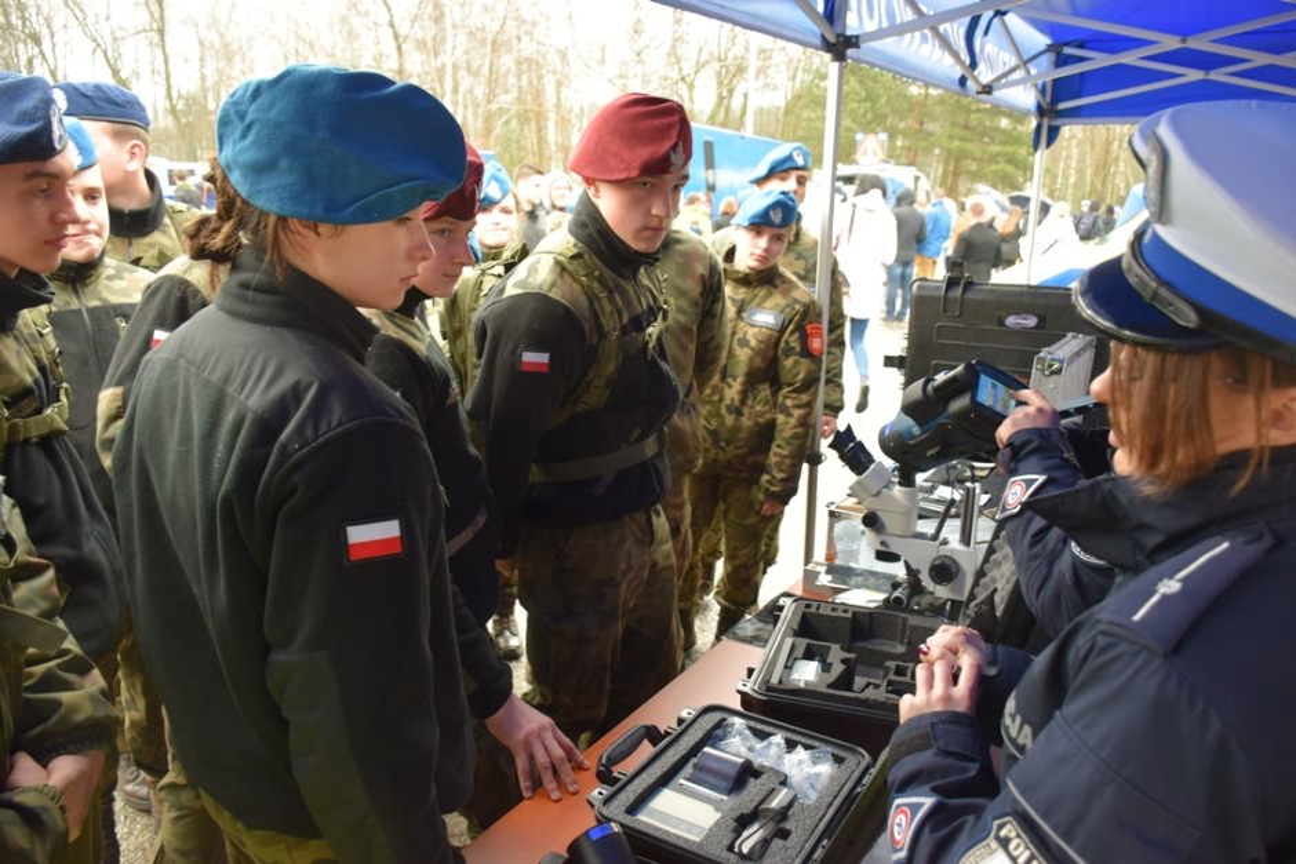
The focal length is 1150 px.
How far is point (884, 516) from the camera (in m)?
2.086
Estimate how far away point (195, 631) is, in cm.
129.9
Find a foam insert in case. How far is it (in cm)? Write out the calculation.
Position in the image: (838, 670)
Edges: (739, 692), (943, 620)
Apparent size = sqrt((943 - 739)^2 + (692 - 620)^2) = 216 px
Real size ≈ 30.8 cm
Distance = focal length * real size / apparent size = 1150 * 30.8 / 216 = 164.0 cm
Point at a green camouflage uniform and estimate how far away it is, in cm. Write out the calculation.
Position in the image: (582, 470)
Edges: (578, 201), (603, 731)
Apparent size = sqrt((603 - 578)^2 + (731 - 201)^2) = 531 px
Real size ≈ 92.5 cm
Distance = focal length * real size / apparent size = 1150 * 92.5 / 531 = 200.3 cm
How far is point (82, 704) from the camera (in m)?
1.408
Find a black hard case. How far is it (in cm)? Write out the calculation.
Position in the image: (990, 327)
Edges: (910, 330), (1089, 324)
Apparent size = sqrt((1089 - 910)^2 + (330 - 324)^2) = 179 px
Real size ≈ 38.8 cm
Distance = focal length * real size / apparent size = 1150 * 38.8 / 179 = 249.3 cm
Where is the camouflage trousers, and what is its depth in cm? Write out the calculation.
Position in the image: (597, 619)
Edges: (586, 735), (608, 522)
Apparent size = sqrt((608 - 586)^2 + (735 - 522)^2) = 214 px
Real size ≈ 37.9 cm
Distance = focal length * real size / apparent size = 1150 * 37.9 / 214 = 203.7 cm
